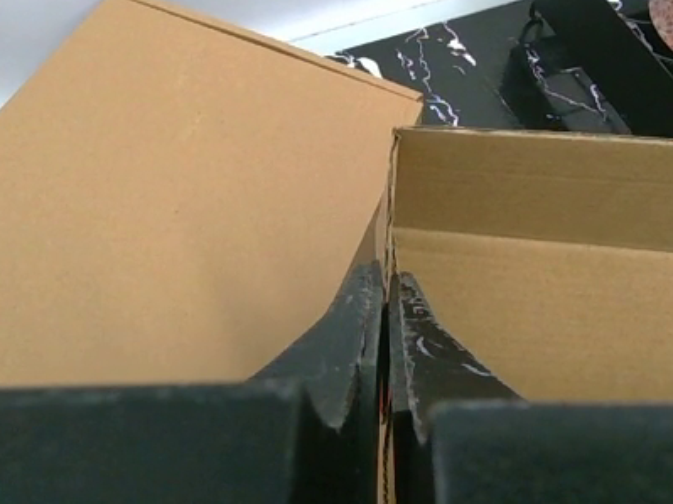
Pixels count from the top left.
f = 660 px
Of the surface at [606, 262] and the surface at [137, 260], the camera is farther from the surface at [137, 260].
The estimated depth of the surface at [240, 132] from the camera is 0.32 meters.
Between the surface at [348, 46] and the surface at [46, 194], the nearer to the camera turns out to be the surface at [46, 194].
From where the picture was taken, the surface at [118, 145] is about 0.31 meters away.
The camera depth at the surface at [294, 118] is 0.32 meters.
